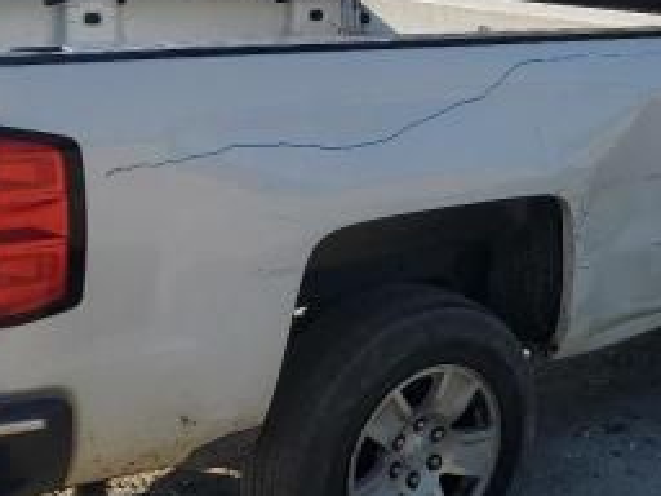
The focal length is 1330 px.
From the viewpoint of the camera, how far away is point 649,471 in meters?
4.16

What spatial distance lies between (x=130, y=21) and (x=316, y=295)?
1.92 meters

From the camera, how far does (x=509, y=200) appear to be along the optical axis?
350cm

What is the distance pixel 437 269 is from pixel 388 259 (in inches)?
8.9

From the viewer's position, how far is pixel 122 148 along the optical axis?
2.76m

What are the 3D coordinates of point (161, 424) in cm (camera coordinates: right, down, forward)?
(-37, 39, 301)

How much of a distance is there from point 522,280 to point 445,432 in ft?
1.72

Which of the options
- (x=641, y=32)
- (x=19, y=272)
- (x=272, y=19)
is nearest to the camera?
(x=19, y=272)

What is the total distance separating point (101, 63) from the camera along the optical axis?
276 centimetres

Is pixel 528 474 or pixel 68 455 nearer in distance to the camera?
pixel 68 455

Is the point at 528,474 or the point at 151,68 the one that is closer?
the point at 151,68

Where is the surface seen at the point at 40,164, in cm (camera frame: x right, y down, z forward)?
(-57, -17, 269)

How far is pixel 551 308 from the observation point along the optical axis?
375 cm

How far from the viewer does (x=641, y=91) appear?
11.9 feet

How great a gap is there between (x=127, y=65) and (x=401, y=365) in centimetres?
104

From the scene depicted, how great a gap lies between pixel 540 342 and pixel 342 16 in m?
2.05

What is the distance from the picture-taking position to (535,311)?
3.79 m

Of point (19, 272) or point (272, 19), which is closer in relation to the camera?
point (19, 272)

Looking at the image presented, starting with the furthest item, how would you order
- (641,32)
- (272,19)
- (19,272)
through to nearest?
(272,19) → (641,32) → (19,272)

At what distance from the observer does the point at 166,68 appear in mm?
2836

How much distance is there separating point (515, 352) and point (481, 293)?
16.1 inches

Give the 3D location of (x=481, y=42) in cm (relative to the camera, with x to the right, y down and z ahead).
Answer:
(39, -52, 335)

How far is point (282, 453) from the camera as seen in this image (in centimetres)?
326
